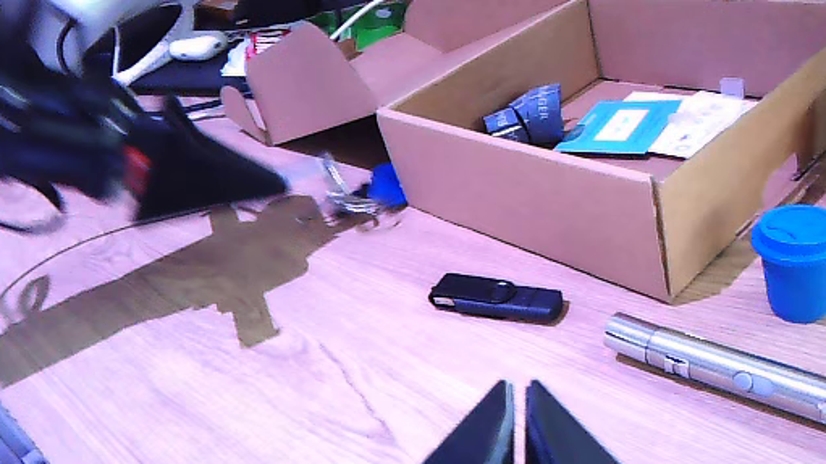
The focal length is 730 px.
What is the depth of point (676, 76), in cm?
51.9
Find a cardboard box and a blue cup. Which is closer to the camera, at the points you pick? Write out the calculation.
Cardboard box: pixel (555, 31), depth ~ 52.4 cm
Blue cup: pixel (799, 241), depth ~ 29.4 cm
Comparison: 29.4 < 52.4
Closer: blue cup
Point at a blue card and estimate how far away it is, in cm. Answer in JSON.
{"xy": [623, 128], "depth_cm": 48.7}
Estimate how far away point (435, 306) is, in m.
0.38
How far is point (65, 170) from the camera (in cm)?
36.9
